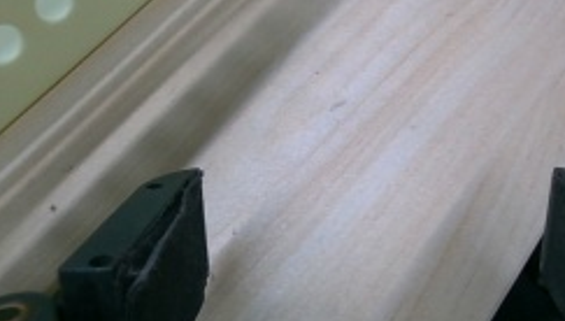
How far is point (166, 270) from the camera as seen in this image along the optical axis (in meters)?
0.077

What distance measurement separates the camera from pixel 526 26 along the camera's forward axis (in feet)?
0.451

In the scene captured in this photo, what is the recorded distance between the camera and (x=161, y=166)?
0.128 meters

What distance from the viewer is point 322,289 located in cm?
11.2

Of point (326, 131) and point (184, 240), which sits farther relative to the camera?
point (326, 131)

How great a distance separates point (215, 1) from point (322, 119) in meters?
0.050

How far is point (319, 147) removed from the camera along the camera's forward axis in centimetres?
12.7

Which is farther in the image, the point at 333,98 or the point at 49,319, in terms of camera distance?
the point at 333,98

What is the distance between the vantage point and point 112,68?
0.463ft

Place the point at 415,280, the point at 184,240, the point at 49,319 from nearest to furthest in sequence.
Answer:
the point at 49,319 → the point at 184,240 → the point at 415,280

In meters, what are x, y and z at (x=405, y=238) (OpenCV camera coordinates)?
(0.029, 0.018, 0.116)

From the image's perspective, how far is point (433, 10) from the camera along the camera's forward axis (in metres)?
0.142

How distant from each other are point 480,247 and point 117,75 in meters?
0.103

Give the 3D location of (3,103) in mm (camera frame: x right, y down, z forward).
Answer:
(-66, -14, 128)

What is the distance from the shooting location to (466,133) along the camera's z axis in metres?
0.125

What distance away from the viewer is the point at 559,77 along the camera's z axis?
5.12 inches

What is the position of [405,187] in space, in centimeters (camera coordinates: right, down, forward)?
(3.0, 0.7, 12.1)

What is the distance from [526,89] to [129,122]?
10.5cm

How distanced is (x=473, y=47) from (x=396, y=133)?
36mm

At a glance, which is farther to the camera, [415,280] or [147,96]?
[147,96]

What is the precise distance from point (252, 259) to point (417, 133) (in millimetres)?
52

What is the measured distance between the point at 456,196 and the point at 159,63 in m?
0.086

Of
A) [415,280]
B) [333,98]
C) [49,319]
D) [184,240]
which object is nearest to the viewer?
[49,319]
